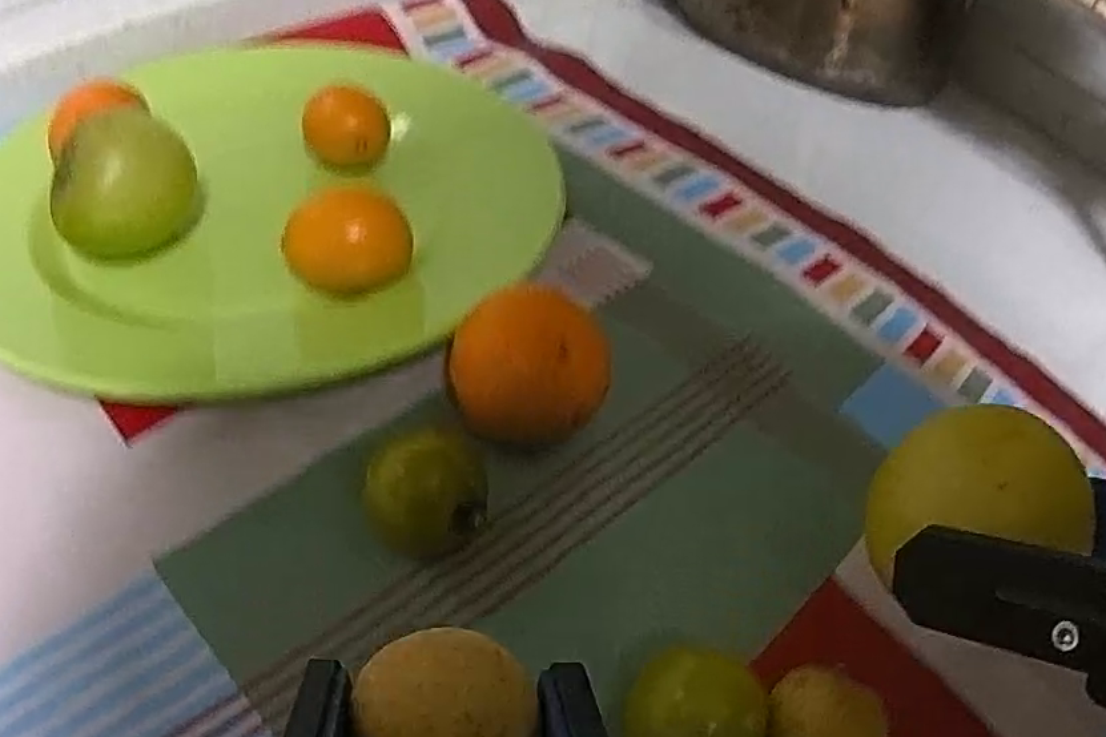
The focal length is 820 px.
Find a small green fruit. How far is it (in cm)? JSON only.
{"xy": [423, 490], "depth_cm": 18.0}
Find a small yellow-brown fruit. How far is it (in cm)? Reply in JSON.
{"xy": [447, 727], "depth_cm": 10.6}
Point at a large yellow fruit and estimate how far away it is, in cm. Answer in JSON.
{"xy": [980, 494], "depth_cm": 13.0}
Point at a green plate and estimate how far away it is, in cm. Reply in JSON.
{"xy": [454, 161], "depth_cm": 28.8}
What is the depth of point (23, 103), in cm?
29.4
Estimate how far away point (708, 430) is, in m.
0.227
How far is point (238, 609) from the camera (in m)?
0.183
